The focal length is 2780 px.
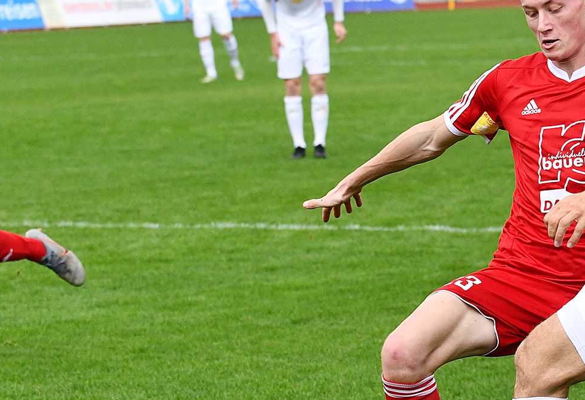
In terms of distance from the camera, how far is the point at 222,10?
44663mm

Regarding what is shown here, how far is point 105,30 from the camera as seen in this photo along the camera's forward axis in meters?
65.0

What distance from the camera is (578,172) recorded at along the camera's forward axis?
8776mm

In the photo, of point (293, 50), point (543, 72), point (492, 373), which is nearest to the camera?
point (543, 72)

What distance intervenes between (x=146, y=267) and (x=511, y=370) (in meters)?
5.67

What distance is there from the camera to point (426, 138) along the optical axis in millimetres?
9300

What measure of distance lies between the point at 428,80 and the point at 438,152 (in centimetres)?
3073

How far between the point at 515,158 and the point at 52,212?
1397 cm

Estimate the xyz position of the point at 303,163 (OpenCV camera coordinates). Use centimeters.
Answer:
(11, -35, 2722)

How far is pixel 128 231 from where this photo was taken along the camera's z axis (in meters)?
21.1

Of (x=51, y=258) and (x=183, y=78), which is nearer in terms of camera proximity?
(x=51, y=258)

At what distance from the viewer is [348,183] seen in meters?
9.26

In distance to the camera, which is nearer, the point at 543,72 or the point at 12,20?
the point at 543,72

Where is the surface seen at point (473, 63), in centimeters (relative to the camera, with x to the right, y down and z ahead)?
(289, -218, 4425)

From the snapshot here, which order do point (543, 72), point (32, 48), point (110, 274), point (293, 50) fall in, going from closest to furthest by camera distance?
point (543, 72), point (110, 274), point (293, 50), point (32, 48)

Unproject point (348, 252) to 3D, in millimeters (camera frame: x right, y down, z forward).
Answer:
(385, 366, 19234)

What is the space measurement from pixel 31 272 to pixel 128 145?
36.3ft

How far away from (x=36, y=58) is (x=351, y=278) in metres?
34.5

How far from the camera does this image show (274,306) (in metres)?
16.3

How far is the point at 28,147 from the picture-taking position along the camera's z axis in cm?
3030

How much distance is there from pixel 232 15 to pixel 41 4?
4901mm

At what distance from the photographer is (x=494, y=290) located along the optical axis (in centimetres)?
887

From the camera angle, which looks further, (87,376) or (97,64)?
(97,64)
